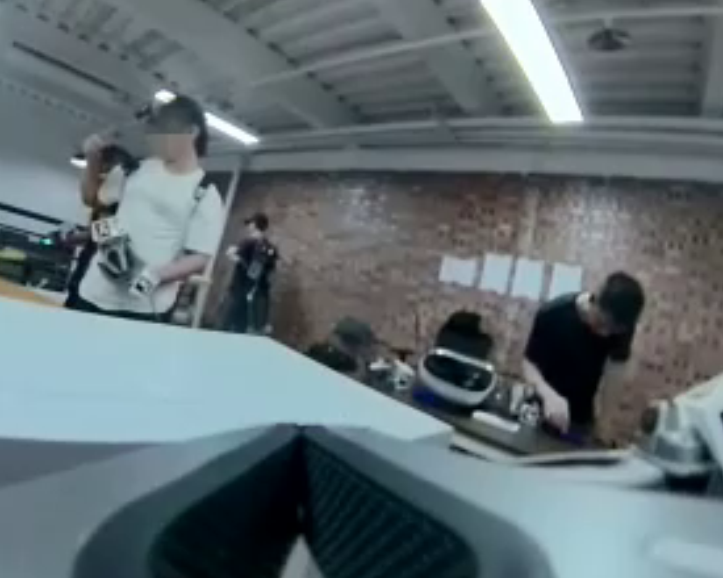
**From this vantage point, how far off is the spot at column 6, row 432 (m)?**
0.13

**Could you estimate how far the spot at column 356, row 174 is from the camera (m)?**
4.12

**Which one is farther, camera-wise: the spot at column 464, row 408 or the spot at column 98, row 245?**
spot at column 464, row 408

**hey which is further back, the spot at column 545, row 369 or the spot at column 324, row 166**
spot at column 324, row 166

